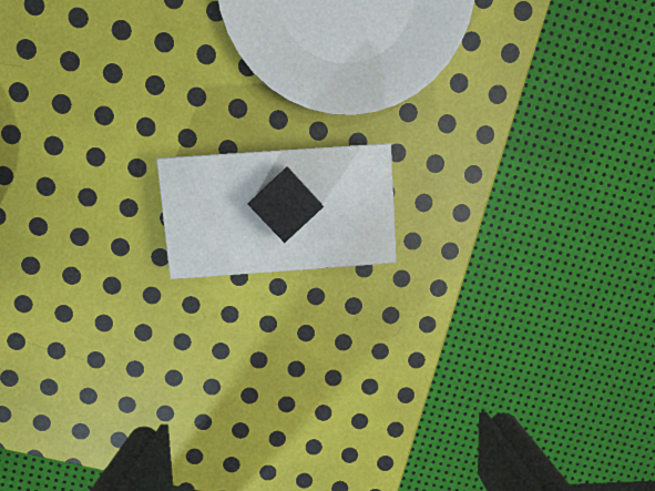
Gripper aimed at the cube seen at (285, 204), within 2 cm?

no

Looking at this frame, how far are the fingertips from the box seen at (241, 238)?

26.0 cm

For alignment with point (8, 115), how much vertical motion in the tool frame does the gripper need?

9.7 cm up

How close are the fingertips to point (31, 229), distance-wise?

36.9 cm

How far should you strafe to line up with point (8, 115)?

22.5 cm left

on the wrist cam picture how far up or down is point (398, 82) from where the fingers aim

12.0 cm up

Compared with the jaws, is point (398, 82) on the left or the right?

right

